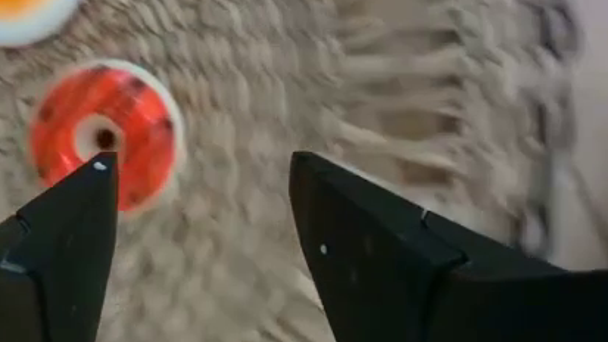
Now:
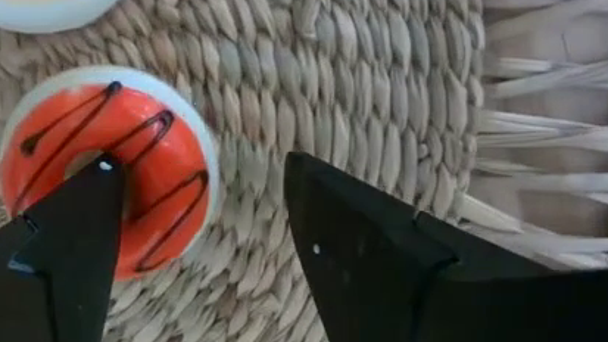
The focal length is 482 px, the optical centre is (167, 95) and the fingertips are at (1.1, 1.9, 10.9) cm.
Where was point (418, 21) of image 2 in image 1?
[284, 1]
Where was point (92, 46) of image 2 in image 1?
[60, 53]
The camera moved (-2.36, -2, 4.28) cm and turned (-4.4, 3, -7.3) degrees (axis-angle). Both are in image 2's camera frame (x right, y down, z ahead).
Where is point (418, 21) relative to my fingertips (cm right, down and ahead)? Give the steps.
Same point in image 1: (284, 1)
Lens distortion: small
Corrected for the turn = (284, 1) rotated by (4.4, -3, 7.3) degrees = (273, -22)
Parallax in x = 273 − 418 = -145 px
Pixels from centre = 273 − 167 = 106 px
Depth = (focal length × move right − pixels from centre × move ahead) / parallax = (482 × (-2.36) − 106 × 4.28) / (-145) = (-1137.52 − 453.68) / (-145) = -1591.2 / (-145) = 11.0 cm
Right of the camera = (x − centre x) × depth / focal length = (418 − 167) × 11.0 / 482 = 5.7 cm
Down from the camera = (y − centre y) × depth / focal length = (21 − 95) × 11.0 / 482 = -1.7 cm
From the fingertips = (right, down, depth) − fingertips = (5.7, -1.7, 11.0) − (1.1, 1.9, 10.9) = (4.6, -3.6, 0.1) cm
Between the fingers? no
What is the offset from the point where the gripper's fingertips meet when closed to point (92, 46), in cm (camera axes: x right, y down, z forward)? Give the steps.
Same point in image 1: (60, 53)
Lens distortion: small
Corrected for the turn = (60, 53) rotated by (4.4, -3, 7.3) degrees = (41, -1)
Parallax in x = 41 − 92 = -51 px
Pixels from centre = 41 − 167 = -126 px
Depth = (focal length × move right − pixels from centre × move ahead) / parallax = (482 × (-2.36) − (-126) × 4.28) / (-51) = (-1137.52 − (-539.28)) / (-51) = -598.24 / (-51) = 11.7 cm
Right of the camera = (x − centre x) × depth / focal length = (92 − 167) × 11.7 / 482 = -1.8 cm
Down from the camera = (y − centre y) × depth / focal length = (46 − 95) × 11.7 / 482 = -1.2 cm
From the fingertips = (right, down, depth) − fingertips = (-1.8, -1.2, 11.7) − (1.1, 1.9, 10.9) = (-2.9, -3.1, 0.8) cm
Between the fingers? no
